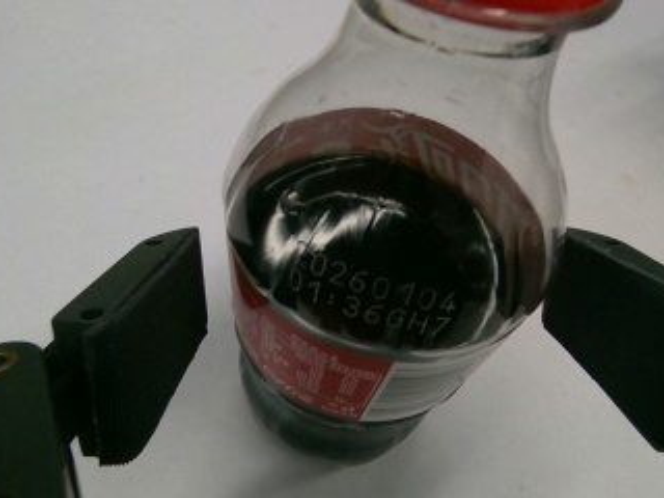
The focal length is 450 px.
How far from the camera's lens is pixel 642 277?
3.12 inches

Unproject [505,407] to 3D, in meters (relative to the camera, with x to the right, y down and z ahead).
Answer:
(0.065, 0.060, 0.167)

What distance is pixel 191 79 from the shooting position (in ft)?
0.841

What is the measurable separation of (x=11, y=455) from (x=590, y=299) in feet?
0.325

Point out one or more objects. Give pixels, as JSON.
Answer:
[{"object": "bottle", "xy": [389, 258]}]

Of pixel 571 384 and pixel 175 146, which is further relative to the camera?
pixel 175 146

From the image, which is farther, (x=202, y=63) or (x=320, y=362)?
(x=202, y=63)

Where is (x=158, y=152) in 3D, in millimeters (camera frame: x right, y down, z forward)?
(-84, -47, 221)

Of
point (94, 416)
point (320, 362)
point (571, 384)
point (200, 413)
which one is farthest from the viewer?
point (571, 384)

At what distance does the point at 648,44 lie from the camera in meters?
0.354

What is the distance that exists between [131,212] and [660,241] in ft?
0.851

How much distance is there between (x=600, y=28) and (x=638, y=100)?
97 millimetres

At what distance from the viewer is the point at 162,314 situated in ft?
0.279

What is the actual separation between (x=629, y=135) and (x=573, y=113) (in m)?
0.037

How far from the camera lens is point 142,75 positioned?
253 millimetres

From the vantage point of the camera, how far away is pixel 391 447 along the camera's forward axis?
0.150 m

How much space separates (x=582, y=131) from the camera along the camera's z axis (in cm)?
27.4

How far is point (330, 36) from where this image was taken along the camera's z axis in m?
0.300
